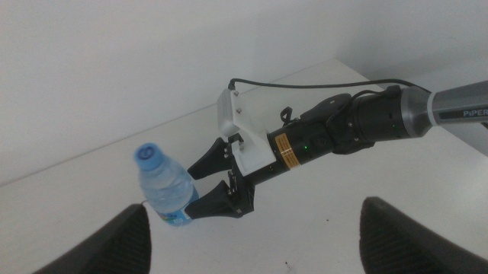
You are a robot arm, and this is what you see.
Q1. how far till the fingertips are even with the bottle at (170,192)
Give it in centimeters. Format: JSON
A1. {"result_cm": 30.8}

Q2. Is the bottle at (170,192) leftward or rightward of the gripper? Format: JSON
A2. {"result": "left"}

